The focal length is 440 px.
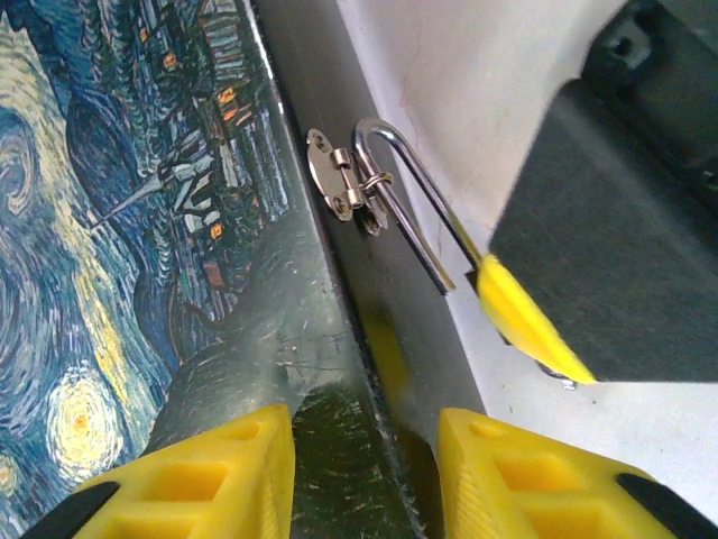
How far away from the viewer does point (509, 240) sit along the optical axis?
0.091m

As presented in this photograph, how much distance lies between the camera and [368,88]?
0.586 ft

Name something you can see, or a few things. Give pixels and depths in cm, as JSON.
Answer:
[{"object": "starry-night tin", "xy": [135, 225], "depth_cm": 13.2}]

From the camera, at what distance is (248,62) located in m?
0.112

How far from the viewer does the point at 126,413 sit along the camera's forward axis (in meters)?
0.138

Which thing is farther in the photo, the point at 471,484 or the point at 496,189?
the point at 496,189

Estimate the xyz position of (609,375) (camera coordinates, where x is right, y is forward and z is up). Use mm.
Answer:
(49, 86, -21)

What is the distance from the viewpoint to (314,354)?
0.104 m

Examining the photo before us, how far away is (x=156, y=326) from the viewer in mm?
131

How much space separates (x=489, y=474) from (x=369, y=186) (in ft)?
0.242

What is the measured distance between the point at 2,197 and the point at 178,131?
8.3 centimetres

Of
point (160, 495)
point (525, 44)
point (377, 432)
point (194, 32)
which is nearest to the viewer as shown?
point (160, 495)

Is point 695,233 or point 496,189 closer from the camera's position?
point 695,233

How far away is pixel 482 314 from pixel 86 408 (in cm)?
13.9

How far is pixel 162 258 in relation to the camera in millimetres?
128

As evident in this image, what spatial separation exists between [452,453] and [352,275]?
0.045m

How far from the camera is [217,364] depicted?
0.120m

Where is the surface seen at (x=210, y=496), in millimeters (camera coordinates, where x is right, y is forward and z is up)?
(-24, 70, -37)
